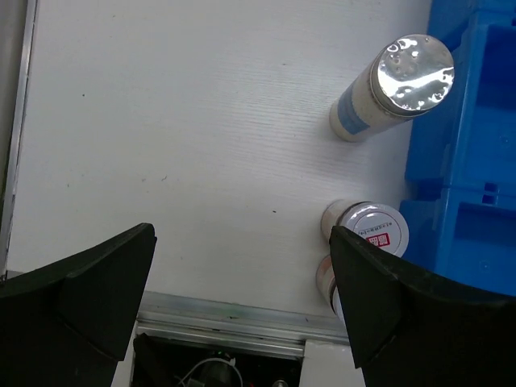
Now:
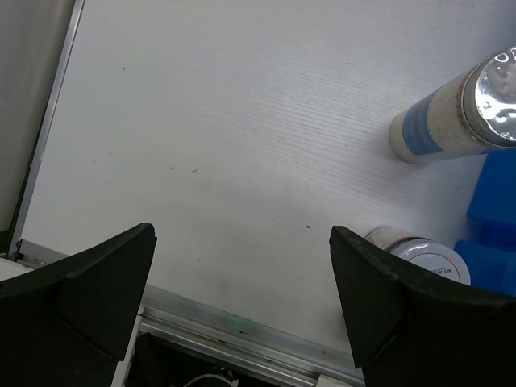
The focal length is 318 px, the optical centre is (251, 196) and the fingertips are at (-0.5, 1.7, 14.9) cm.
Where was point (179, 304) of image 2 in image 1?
[170, 303]
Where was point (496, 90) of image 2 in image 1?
[393, 73]
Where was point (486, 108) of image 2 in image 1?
[388, 88]
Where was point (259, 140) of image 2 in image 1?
[219, 142]
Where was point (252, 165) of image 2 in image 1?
[216, 165]
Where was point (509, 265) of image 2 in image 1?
[440, 214]
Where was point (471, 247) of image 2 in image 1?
[411, 205]
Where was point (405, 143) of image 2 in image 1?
[342, 125]
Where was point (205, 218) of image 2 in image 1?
[181, 220]
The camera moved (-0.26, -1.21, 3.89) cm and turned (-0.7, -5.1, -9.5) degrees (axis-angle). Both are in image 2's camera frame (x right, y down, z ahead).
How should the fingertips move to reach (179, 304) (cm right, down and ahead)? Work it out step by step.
In image 1: (170, 303)
Lens distortion: small
Corrected for the turn = (170, 303) rotated by (0.7, 5.1, 9.5) degrees = (184, 284)
Disparity in y = 284 − 304 = -20 px
Pixels from centre = 284 − 196 = 88 px
Depth = (focal length × move down − pixels from centre × move ahead) ÷ disparity = (318 × (-1.21) − 88 × 3.89) ÷ (-20) = (-384.78 − 342.32) ÷ (-20) = -727.1 ÷ (-20) = 36.4 cm
Right of the camera ≈ -8.4 cm
Down from the camera ≈ 12.4 cm
Offset = (right, down, depth) − fingertips = (-8.4, 12.4, 36.4) − (-0.5, 1.7, 14.9) = (-7.9, 10.7, 21.5) cm
Between the fingers? no
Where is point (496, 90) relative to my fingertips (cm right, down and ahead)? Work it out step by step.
In image 1: (393, 73)
Lens distortion: small
Corrected for the turn = (393, 73) rotated by (0.7, 5.1, 9.5) degrees = (449, 91)
Disparity in x = 449 − 496 = -47 px
Pixels from centre = 449 − 251 = 198 px
Depth = (focal length × move right − pixels from centre × move ahead) ÷ disparity = (318 × (-0.26) − 198 × 3.89) ÷ (-47) = (-82.68 − 770.22) ÷ (-47) = -852.9 ÷ (-47) = 18.1 cm
Right of the camera ≈ 14.1 cm
Down from the camera ≈ -6.1 cm
Offset = (right, down, depth) − fingertips = (14.1, -6.1, 18.1) − (-0.5, 1.7, 14.9) = (14.6, -7.8, 3.2) cm
Between the fingers? no
